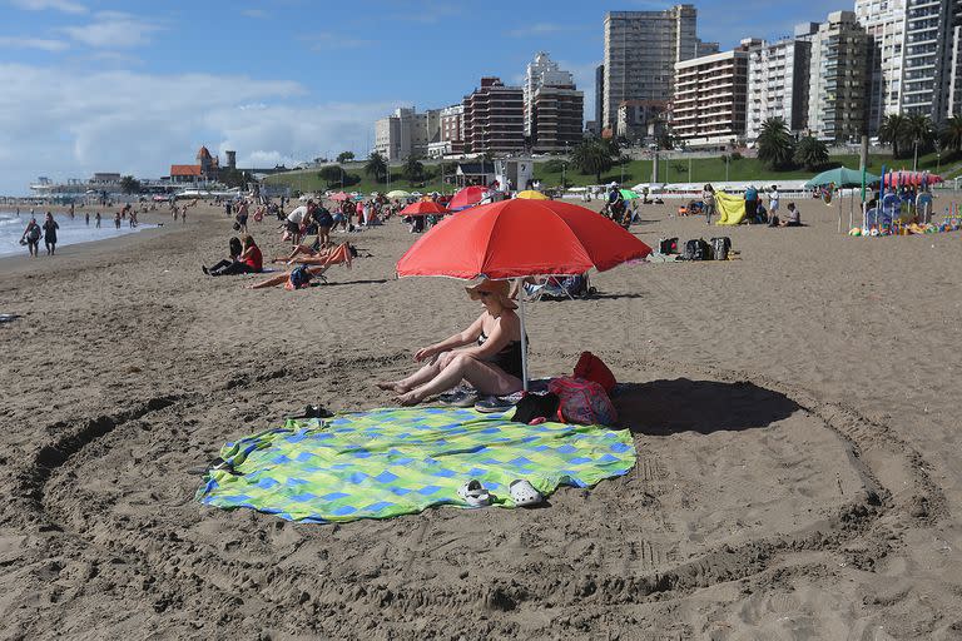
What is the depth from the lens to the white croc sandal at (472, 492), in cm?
448.0
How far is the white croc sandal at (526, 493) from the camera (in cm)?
446.5
